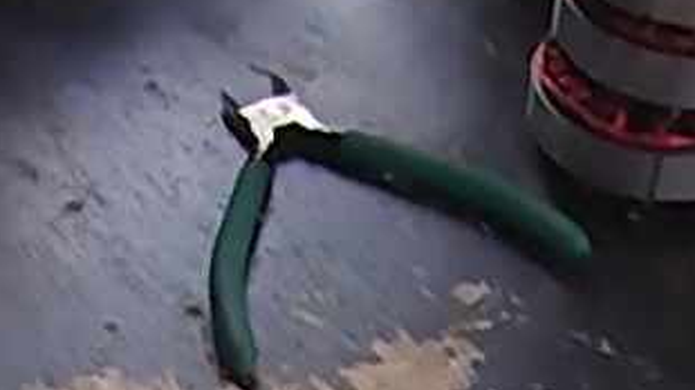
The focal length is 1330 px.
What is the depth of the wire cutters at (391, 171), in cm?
50.0
